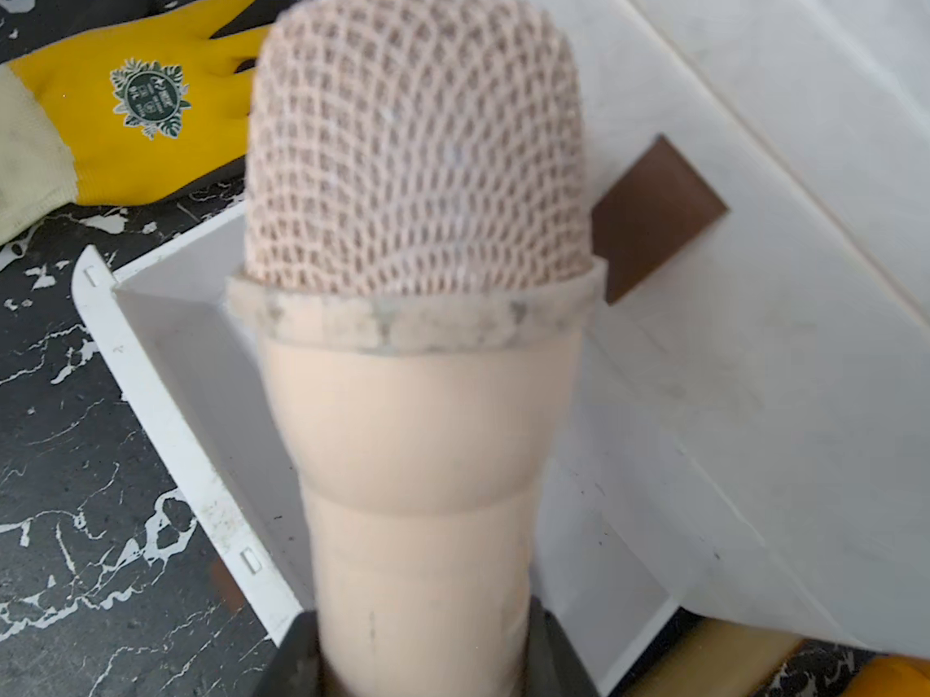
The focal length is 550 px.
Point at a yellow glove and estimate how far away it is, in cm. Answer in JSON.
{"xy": [102, 121], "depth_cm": 29.7}
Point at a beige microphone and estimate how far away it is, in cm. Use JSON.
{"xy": [416, 291], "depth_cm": 5.5}
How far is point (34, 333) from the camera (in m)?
0.281
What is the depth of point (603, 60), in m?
0.114
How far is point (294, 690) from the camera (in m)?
0.078
